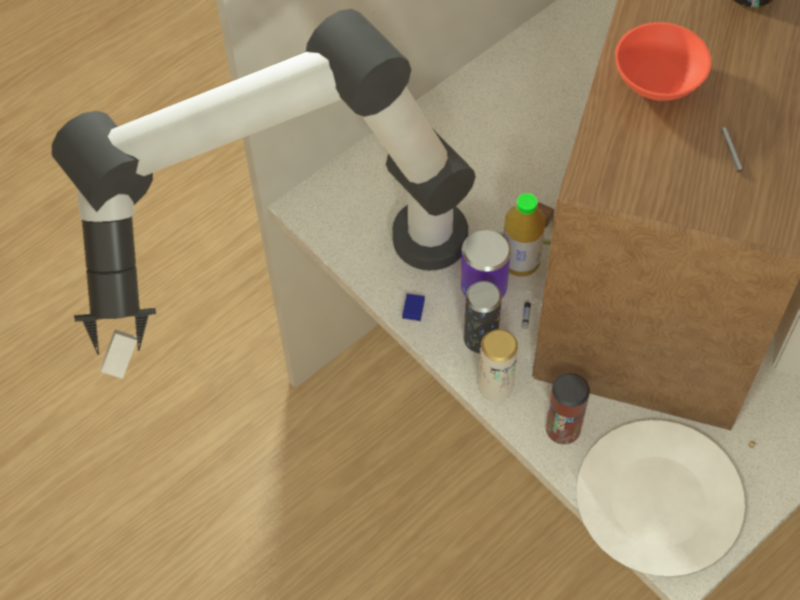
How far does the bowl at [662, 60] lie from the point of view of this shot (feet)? 5.8 feet
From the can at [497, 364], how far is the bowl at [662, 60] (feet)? 1.6 feet
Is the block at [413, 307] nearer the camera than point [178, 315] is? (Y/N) Y
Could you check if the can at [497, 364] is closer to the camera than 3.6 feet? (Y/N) N
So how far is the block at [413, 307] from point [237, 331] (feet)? 2.7 feet
